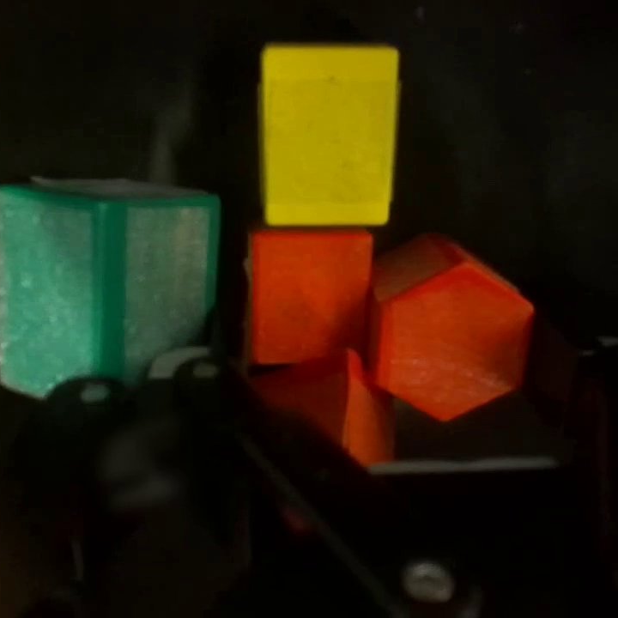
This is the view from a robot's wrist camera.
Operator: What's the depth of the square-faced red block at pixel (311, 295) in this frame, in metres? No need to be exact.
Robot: 0.15 metres
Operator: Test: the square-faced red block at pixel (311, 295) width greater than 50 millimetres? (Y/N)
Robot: N
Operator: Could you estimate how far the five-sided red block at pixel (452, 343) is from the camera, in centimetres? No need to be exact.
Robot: 14 centimetres
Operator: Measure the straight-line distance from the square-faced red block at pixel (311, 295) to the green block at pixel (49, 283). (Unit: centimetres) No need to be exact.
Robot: 6 centimetres
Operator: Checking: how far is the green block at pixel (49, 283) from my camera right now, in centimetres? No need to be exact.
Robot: 13 centimetres
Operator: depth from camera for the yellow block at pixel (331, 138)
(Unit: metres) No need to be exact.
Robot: 0.13 metres
